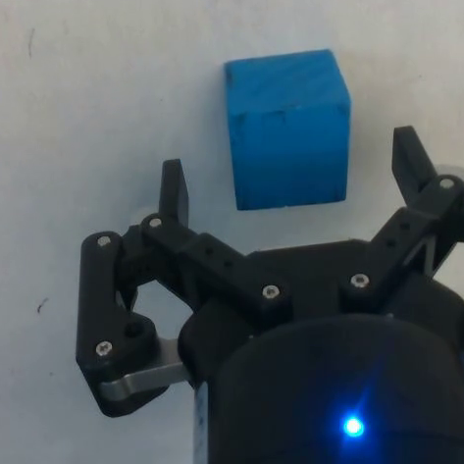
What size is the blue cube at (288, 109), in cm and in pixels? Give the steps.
Real span ≈ 6.6 cm
Edge pixels: (283, 55), (298, 205)
Apparent span = √((298 − 283)² + (205 − 55)²) = 151 px
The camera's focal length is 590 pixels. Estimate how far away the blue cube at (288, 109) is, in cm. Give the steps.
Distance = focal length × real span ÷ apparent span = 590 × 6.6 ÷ 151 = 25.8 cm
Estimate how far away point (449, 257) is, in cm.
34.8
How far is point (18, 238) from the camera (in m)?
0.339
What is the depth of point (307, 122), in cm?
23.5
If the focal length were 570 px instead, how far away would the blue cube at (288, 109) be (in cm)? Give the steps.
Distance = focal length × real span ÷ apparent span = 570 × 6.6 ÷ 151 = 24.9 cm
